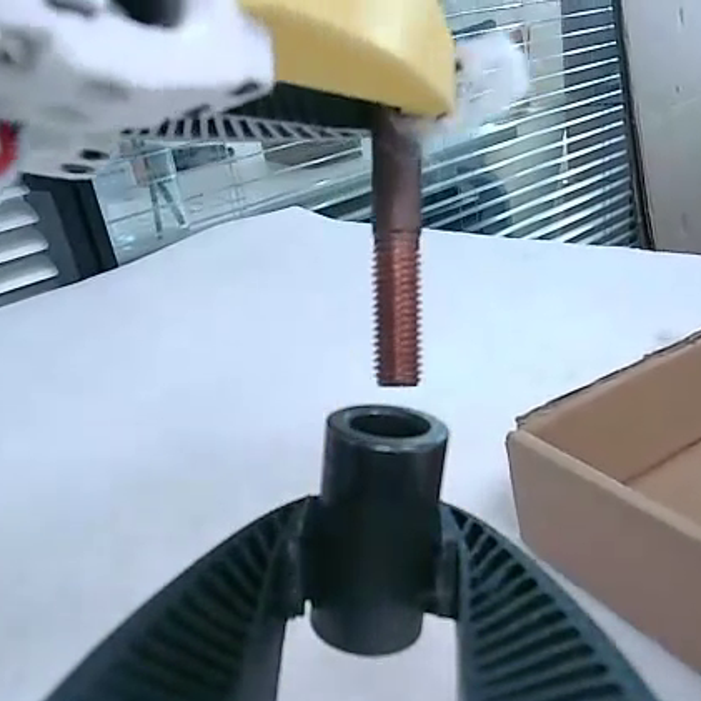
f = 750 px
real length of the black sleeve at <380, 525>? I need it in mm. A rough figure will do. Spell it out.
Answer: forty millimetres
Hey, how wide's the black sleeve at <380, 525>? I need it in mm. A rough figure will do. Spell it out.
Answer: twenty-two millimetres
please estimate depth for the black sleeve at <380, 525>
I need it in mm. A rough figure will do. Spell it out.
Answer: one hundred twelve millimetres
